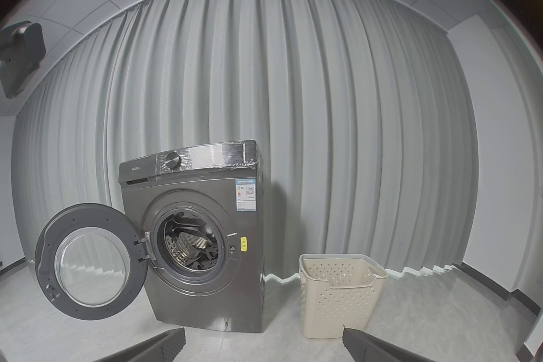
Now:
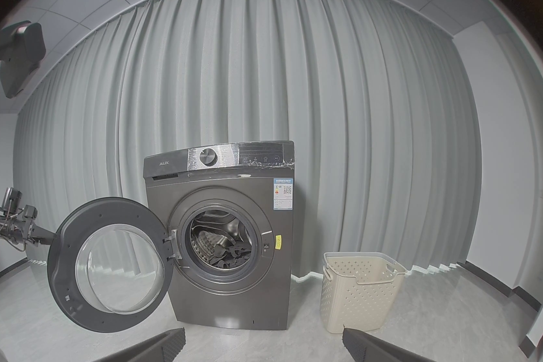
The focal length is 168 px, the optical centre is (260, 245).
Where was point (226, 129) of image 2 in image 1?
[207, 131]
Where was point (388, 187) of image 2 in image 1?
[375, 186]
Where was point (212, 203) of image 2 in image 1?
[179, 206]
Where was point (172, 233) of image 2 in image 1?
[146, 235]
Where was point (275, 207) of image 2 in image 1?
[238, 208]
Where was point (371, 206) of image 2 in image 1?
[357, 206]
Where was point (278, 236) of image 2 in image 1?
[243, 238]
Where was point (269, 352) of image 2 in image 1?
[240, 354]
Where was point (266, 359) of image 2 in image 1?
out of view
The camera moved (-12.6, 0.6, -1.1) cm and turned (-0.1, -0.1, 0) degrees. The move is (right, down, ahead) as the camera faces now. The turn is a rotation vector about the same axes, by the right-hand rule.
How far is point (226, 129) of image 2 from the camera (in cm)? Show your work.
Match in image 1: (207, 131)
Lens distortion: too large to triangulate
Depth ≈ 97.5 cm
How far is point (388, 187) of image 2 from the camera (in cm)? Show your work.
Match in image 1: (375, 186)
Lens distortion: too large to triangulate
Depth ≈ 100.5 cm
